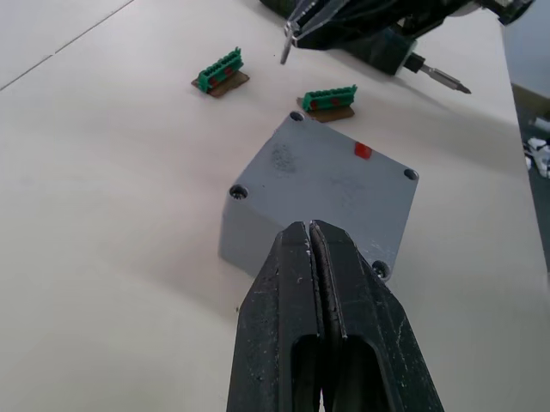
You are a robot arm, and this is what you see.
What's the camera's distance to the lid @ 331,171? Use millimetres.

158 millimetres

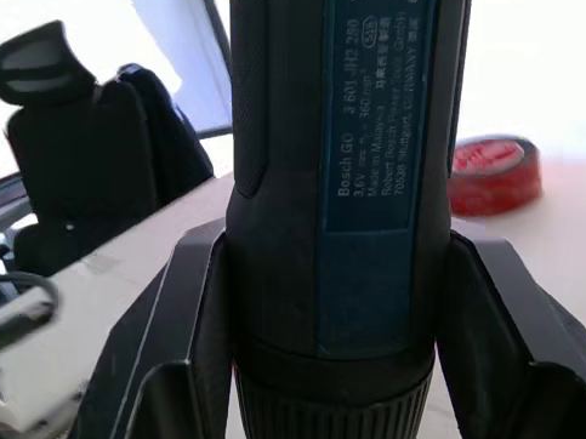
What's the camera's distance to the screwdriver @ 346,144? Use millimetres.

65 millimetres

